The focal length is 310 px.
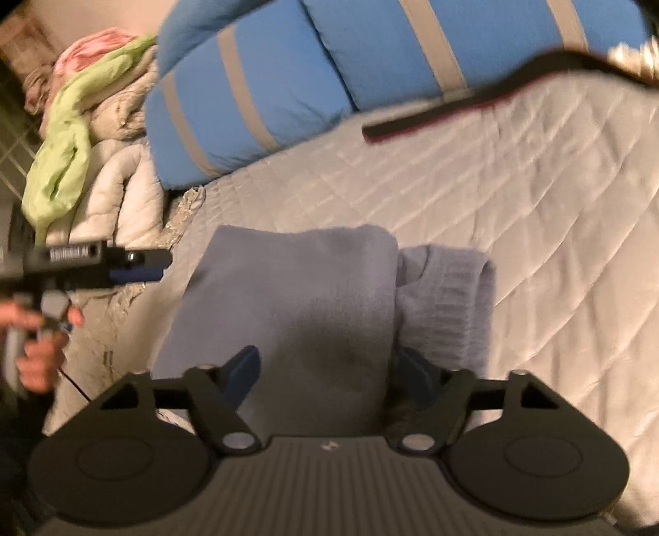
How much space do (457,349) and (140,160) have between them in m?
0.917

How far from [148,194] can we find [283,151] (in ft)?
1.387

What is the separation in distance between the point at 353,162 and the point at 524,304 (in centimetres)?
32.8

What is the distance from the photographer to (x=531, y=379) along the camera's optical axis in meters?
0.076

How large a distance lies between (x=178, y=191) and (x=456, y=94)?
83.6 centimetres

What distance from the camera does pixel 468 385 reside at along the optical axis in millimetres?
80

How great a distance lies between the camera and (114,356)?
1.743 feet

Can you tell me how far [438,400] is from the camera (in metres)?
0.072

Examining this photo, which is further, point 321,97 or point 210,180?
point 210,180

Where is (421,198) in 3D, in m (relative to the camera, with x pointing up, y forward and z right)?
(0.084, 0.300, 0.098)

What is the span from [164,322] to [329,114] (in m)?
0.472

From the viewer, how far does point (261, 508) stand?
3.8cm

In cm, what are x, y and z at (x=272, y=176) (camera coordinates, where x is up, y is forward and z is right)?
(19.4, 55.2, -10.5)

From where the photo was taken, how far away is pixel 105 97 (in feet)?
2.157

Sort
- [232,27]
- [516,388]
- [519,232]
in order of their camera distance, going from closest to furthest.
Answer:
[516,388]
[519,232]
[232,27]

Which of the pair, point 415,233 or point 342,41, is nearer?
point 415,233

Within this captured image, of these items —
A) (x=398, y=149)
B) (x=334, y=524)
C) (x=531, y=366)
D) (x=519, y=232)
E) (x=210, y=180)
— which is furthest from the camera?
(x=210, y=180)

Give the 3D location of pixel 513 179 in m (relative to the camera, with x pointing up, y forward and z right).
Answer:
(0.094, 0.241, 0.177)

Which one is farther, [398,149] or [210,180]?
[210,180]

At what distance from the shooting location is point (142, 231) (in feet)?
2.368

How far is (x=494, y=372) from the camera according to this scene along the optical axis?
16.0 cm

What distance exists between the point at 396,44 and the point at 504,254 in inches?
15.37

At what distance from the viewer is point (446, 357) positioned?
0.479ft
